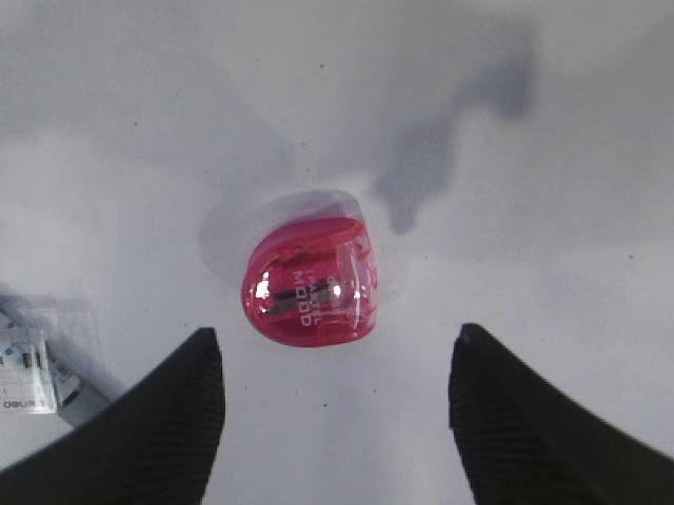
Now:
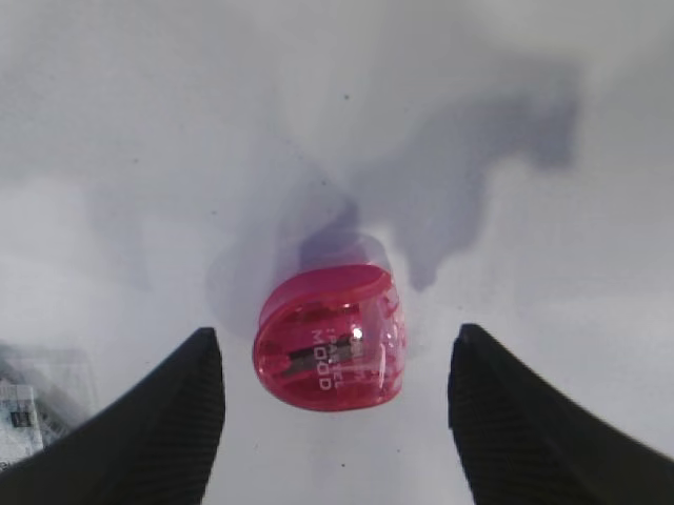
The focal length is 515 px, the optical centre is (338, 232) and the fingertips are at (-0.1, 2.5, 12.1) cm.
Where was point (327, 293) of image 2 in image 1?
[306, 240]
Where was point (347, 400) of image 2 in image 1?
[326, 336]
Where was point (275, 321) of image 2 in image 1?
[260, 266]
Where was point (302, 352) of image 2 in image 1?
[285, 294]
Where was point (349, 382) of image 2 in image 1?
[327, 320]
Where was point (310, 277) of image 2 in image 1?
[290, 227]
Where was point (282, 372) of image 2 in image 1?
[268, 312]
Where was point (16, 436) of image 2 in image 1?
[27, 376]
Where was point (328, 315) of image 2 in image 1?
[307, 259]
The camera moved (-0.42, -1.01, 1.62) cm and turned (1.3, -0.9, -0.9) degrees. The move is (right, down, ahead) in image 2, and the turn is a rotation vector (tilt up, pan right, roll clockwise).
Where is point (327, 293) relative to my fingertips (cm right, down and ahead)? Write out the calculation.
Same point in image 1: (306, 240)
Lens distortion: small
Corrected for the turn = (306, 240) rotated by (-1.3, 0.9, 0.9) degrees = (314, 251)
Parallax in y = 251 - 293 = -42 px
Pixels from centre = 251 - 232 = 19 px
Depth = (focal length · move down - pixels from centre · move ahead) / parallax = (515 · (-1.01) - 19 · 1.62) / (-42) = (-520.15 - 30.78) / (-42) = -550.93 / (-42) = 13.1 cm
Right of the camera = (x - centre x) · depth / focal length = (327 - 338) · 13.1 / 515 = -0.3 cm
Down from the camera = (y - centre y) · depth / focal length = (293 - 232) · 13.1 / 515 = 1.6 cm
Offset = (right, down, depth) - fingertips = (-0.3, 1.6, 13.1) - (-0.1, 2.5, 12.1) = (-0.2, -0.9, 1.0) cm
Between the fingers? maybe
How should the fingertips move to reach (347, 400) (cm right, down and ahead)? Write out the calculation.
Same point in image 1: (326, 336)
Lens distortion: small
Corrected for the turn = (326, 336) rotated by (-1.3, 0.9, 0.9) degrees = (332, 348)
Parallax in y = 348 - 400 = -52 px
Pixels from centre = 348 - 232 = 116 px
Depth = (focal length · move down - pixels from centre · move ahead) / parallax = (515 · (-1.01) - 116 · 1.62) / (-52) = (-520.15 - 187.92) / (-52) = -708.07 / (-52) = 13.6 cm
Right of the camera = (x - centre x) · depth / focal length = (347 - 338) · 13.6 / 515 = 0.2 cm
Down from the camera = (y - centre y) · depth / focal length = (400 - 232) · 13.6 / 515 = 4.4 cm
Offset = (right, down, depth) - fingertips = (0.2, 4.4, 13.6) - (-0.1, 2.5, 12.1) = (0.3, 1.9, 1.5) cm
Between the fingers? no
